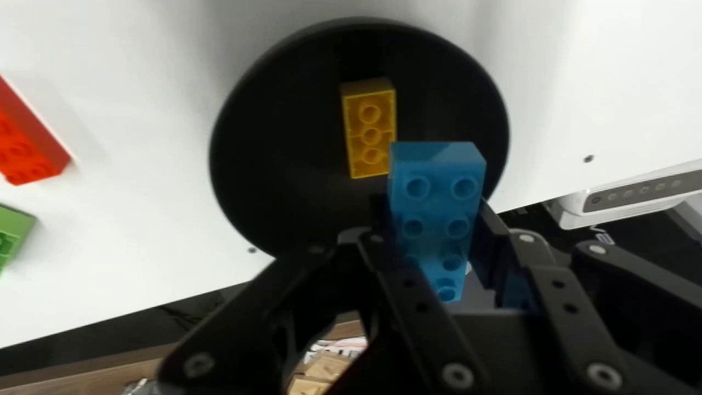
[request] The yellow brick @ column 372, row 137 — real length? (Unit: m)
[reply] About 0.062 m.
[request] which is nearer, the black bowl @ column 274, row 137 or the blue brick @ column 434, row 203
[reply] The blue brick.
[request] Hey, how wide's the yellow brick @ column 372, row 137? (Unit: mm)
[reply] About 31 mm.
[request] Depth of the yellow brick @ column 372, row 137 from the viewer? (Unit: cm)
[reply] About 24.7 cm.
